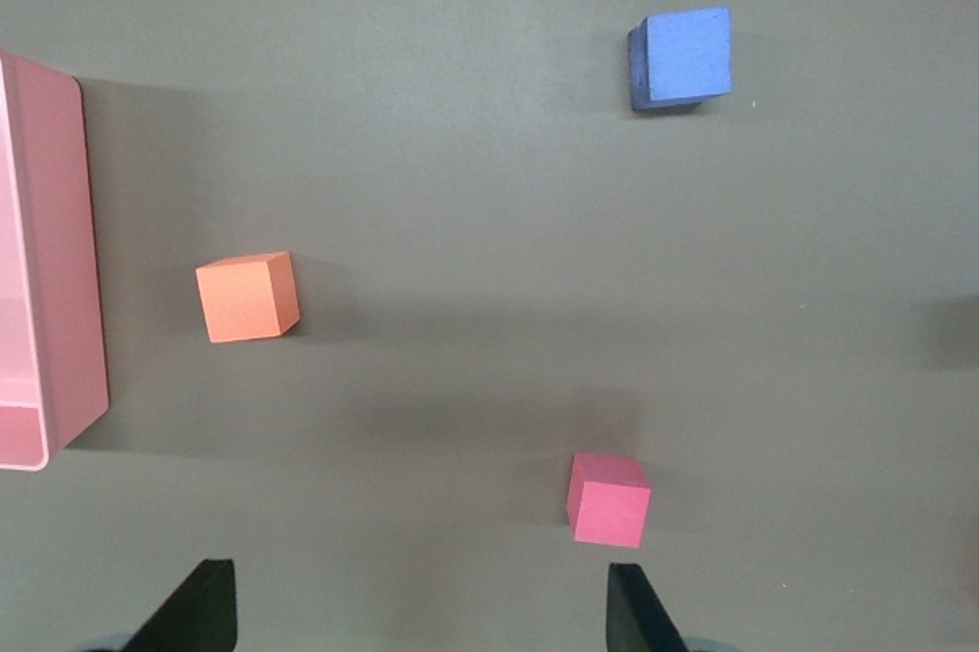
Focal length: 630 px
Using the gripper's own axes, the move from the fingertips to the blue block near <677, 47> is 16.3 cm right, 24.4 cm up and 30.7 cm forward.
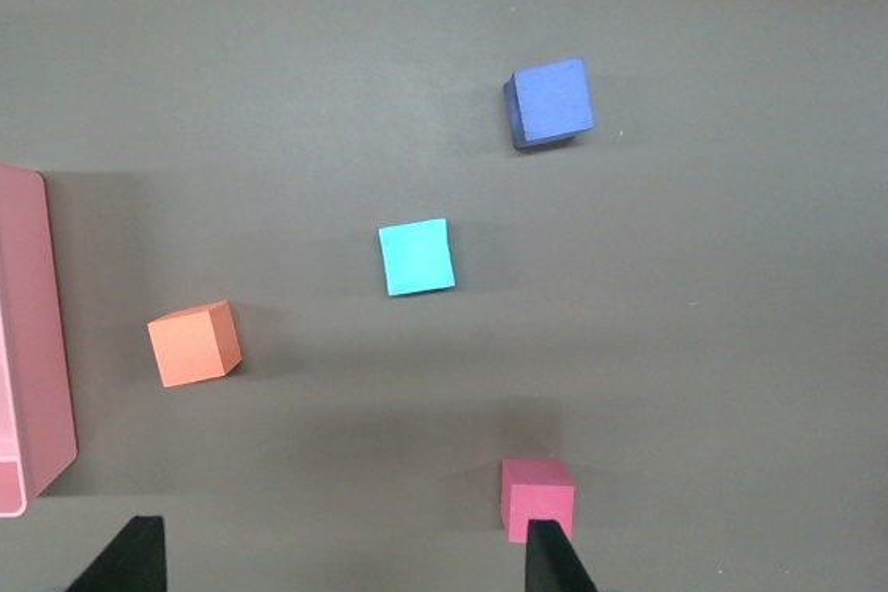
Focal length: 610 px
Using the gripper's own axes, the move from the fingertips to the blue block near <549, 104> is 14.5 cm right, 19.6 cm up and 36.6 cm forward.
